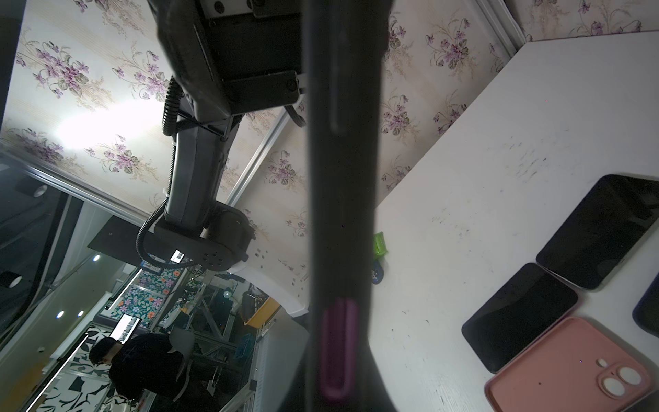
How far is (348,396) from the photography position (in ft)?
0.206

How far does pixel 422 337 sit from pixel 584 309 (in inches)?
8.86

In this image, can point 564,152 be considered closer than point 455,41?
Yes

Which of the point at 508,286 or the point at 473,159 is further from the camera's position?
the point at 473,159

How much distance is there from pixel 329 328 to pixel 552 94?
62.4 centimetres

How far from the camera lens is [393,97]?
2.199 feet

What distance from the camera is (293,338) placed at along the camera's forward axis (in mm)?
763

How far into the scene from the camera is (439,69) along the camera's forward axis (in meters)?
0.646

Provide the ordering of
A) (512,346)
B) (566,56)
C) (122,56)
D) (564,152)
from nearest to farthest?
1. (512,346)
2. (564,152)
3. (566,56)
4. (122,56)

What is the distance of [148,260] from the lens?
41.0 cm

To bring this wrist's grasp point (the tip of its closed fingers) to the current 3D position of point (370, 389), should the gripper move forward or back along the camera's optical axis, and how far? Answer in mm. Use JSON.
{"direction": "back", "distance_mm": 34}

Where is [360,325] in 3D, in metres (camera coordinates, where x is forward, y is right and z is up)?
(0.065, 0.008, -0.032)

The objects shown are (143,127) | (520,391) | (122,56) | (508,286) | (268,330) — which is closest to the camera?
(520,391)

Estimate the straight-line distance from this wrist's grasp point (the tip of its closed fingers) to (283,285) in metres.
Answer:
0.444

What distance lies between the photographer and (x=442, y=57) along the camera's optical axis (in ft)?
2.077

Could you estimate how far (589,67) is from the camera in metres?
0.417

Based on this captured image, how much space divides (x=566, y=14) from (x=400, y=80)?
0.345 metres

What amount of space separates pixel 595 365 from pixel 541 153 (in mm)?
307

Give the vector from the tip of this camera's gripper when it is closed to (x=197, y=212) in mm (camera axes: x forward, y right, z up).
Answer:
(262, -209, 40)

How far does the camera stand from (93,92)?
22.78 inches

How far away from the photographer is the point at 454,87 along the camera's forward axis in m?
0.671

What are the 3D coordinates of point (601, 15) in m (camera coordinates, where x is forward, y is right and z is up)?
(0.430, 0.503, 0.329)

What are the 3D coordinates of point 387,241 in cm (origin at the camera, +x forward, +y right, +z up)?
(62.5, 15.1, -9.3)

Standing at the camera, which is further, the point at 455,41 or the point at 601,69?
the point at 455,41

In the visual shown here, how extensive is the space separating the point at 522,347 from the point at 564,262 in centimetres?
11.9

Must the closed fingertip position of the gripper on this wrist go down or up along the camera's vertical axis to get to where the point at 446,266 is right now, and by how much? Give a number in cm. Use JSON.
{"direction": "down", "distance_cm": 6.2}

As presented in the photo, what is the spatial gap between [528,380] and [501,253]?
16.4 centimetres
